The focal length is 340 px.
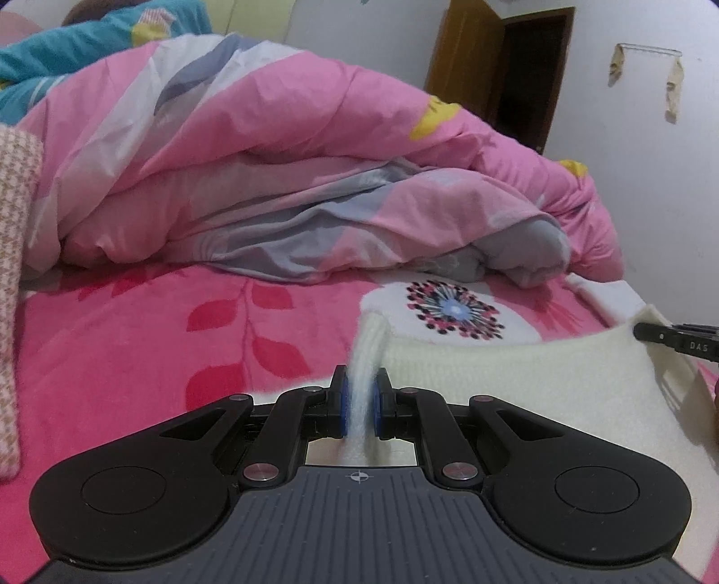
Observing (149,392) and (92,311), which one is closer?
(149,392)

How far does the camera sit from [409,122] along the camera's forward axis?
1.307ft

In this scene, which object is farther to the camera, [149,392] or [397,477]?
[149,392]

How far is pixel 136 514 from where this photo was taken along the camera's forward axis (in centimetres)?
4.1

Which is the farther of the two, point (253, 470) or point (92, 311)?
point (92, 311)

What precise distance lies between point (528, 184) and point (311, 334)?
509 mm

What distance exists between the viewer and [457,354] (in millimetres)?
212

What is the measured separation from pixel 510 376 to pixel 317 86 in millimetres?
336

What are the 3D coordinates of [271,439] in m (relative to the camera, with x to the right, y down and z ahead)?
(-0.021, 0.034, 0.073)

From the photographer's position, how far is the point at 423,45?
1988 mm

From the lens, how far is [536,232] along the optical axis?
430 millimetres

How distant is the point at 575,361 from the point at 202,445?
0.263 metres

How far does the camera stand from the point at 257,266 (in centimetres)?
36.2

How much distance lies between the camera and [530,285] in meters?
0.520

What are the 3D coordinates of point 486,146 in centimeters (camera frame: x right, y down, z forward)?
(21.3, -25.6, 50.3)

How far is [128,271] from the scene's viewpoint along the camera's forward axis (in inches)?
11.64

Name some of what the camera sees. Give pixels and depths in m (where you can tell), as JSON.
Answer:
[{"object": "pink checked pillow", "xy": [14, 279]}, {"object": "pink flowered bedspread", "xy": [135, 342], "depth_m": 0.229}, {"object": "cream knitted garment", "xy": [517, 382]}]

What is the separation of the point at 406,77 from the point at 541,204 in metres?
2.082
